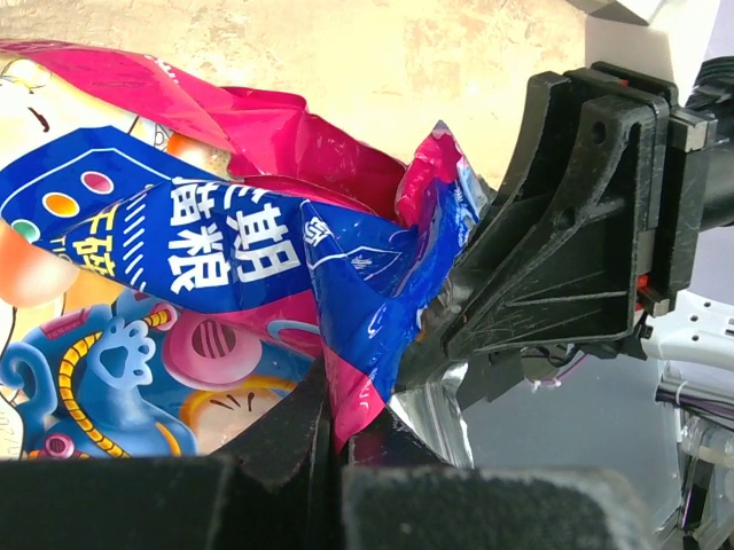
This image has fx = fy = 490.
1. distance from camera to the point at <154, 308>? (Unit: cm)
Approximately 17.6 centimetres.
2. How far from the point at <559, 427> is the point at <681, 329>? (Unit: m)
Approximately 0.264 metres.
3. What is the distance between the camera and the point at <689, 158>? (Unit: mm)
Approximately 168 millimetres.
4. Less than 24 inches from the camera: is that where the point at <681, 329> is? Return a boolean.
True
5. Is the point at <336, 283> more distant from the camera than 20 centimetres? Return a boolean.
False
